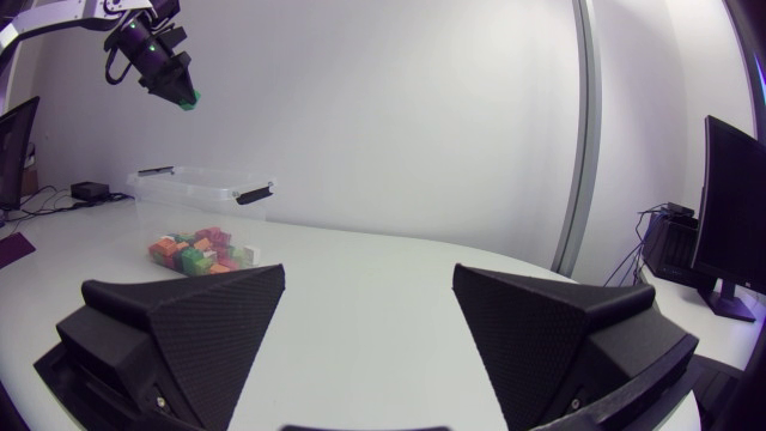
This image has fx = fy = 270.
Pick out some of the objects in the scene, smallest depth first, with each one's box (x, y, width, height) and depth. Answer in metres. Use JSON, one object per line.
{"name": "clear plastic bin", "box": [127, 166, 148, 109], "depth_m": 0.381}
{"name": "colored block", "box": [152, 238, 24, 18], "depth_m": 0.404}
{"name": "colored block", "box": [209, 231, 22, 16], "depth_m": 0.404}
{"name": "colored block", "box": [194, 259, 19, 16], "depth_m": 0.407}
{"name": "colored block", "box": [243, 245, 18, 22], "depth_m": 0.480}

